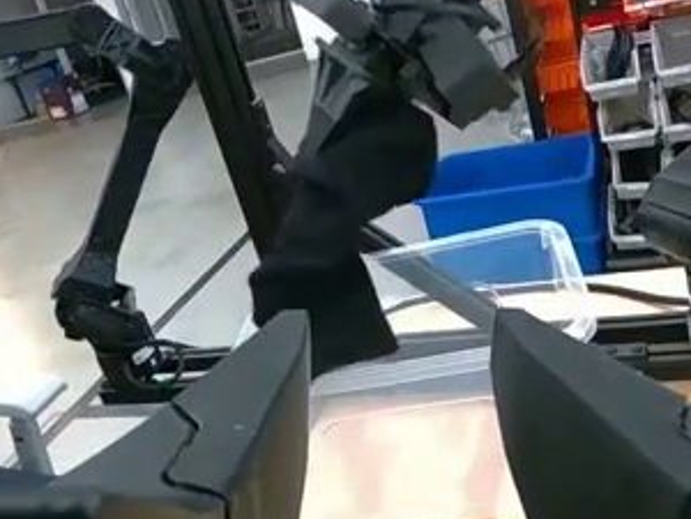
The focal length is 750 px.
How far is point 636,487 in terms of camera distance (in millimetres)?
67

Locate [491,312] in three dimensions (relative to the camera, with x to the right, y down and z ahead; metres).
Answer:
(0.124, 0.044, 0.642)

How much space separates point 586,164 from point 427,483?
2047 millimetres

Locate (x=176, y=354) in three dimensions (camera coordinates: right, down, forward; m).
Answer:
(-0.196, 0.108, 0.863)

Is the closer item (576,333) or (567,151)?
(576,333)

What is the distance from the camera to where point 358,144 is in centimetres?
46.7

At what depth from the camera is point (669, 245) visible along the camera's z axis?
1.914ft

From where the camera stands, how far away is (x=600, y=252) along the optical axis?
2.263 meters

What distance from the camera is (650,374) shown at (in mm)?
625

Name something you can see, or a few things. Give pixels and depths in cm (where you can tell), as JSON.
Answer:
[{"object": "clear plastic bin", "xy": [510, 264]}, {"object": "black knit cloth", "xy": [328, 231], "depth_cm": 47.3}]

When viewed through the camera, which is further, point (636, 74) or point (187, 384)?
point (636, 74)

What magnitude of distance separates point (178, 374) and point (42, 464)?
66.3cm

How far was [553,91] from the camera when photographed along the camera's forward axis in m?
2.558

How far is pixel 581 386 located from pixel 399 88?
15.82 inches

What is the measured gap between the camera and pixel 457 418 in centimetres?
49.7

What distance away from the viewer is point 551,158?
8.152 feet

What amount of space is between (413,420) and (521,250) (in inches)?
7.38

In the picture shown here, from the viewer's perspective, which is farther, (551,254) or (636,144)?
(636,144)
